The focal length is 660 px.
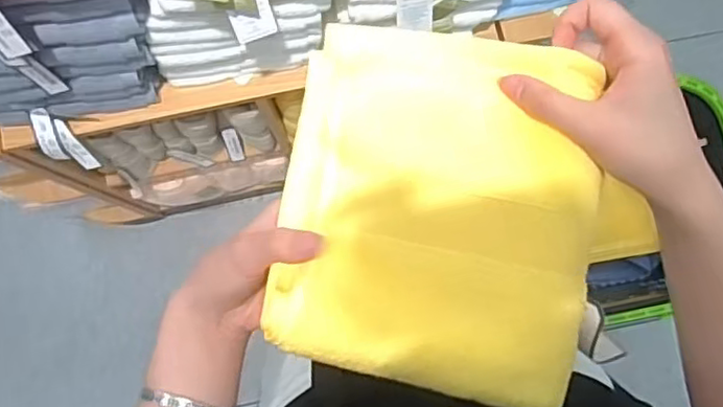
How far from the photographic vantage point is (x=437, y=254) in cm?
34.0

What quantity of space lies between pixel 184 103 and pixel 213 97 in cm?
3.7

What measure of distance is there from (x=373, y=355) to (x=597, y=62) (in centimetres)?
19.6

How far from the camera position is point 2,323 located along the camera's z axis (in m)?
1.477

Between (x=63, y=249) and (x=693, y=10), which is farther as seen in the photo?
(x=693, y=10)

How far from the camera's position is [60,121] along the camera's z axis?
801mm

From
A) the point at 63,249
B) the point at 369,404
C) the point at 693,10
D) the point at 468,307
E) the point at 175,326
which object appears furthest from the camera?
the point at 693,10

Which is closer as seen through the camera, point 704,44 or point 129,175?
point 129,175

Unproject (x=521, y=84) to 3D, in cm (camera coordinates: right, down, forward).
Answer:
(8.7, -6.5, 35.6)

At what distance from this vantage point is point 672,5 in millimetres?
1650

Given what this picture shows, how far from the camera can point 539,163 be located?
361 millimetres

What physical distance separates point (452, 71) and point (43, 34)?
1.435 ft

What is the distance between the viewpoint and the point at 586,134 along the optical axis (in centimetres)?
35.2

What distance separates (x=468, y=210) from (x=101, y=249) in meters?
1.310

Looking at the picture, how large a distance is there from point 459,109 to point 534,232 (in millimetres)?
80

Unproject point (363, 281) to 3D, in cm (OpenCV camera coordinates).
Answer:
(0.1, 3.9, 33.8)

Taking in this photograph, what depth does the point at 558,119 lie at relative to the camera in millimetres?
354

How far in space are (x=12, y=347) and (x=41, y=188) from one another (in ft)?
1.656

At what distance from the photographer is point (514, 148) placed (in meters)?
0.366

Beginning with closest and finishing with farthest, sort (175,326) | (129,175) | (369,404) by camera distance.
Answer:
(175,326), (369,404), (129,175)

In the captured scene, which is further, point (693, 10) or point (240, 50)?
point (693, 10)

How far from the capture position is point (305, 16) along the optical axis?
69.3 centimetres

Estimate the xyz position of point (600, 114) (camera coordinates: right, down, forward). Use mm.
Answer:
(127, -47, 346)
